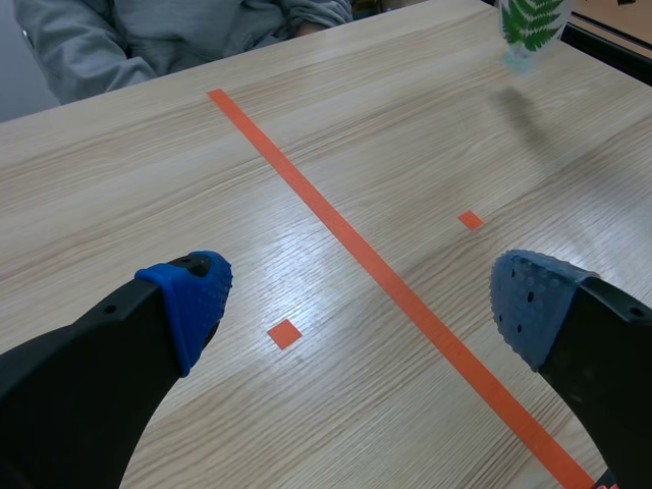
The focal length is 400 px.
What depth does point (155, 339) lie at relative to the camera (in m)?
0.088

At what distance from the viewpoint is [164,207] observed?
38.1 cm

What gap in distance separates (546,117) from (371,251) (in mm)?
309

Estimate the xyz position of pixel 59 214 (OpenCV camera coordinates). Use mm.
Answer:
(-252, -36, 370)

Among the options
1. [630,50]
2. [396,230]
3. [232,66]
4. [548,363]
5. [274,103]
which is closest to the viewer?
[548,363]

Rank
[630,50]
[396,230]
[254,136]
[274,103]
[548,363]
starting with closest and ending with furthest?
[548,363], [396,230], [254,136], [274,103], [630,50]

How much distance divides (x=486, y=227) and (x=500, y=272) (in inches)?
11.50

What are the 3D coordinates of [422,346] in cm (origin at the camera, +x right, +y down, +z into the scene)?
(7.2, 7.4, 31.2)

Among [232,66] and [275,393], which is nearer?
[275,393]

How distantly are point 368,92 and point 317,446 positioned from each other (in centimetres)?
41.1

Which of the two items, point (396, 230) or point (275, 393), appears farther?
point (396, 230)

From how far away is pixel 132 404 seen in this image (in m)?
0.082

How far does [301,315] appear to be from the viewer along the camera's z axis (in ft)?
1.061

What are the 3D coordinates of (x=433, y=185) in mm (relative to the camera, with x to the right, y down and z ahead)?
(107, -69, 413)

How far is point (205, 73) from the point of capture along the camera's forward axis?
0.510 metres

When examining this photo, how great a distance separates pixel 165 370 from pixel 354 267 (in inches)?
10.44

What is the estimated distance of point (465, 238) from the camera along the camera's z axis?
375 mm

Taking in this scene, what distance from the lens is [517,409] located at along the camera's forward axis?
0.942ft

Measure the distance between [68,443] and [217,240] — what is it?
11.94 inches

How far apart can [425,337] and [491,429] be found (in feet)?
0.257

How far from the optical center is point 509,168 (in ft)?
1.422

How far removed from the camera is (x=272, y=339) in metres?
0.310

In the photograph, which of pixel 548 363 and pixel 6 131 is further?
pixel 6 131
